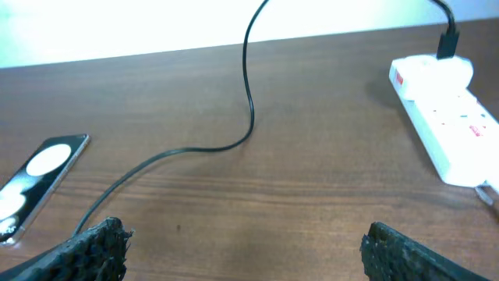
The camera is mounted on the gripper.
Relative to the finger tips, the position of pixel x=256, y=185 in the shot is higher.
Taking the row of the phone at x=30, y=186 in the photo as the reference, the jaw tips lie below it.
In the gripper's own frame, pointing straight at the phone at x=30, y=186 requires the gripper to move down.
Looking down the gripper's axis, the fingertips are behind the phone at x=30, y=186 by 18.2 cm.
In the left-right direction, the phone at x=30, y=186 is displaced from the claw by 26.8 cm left.
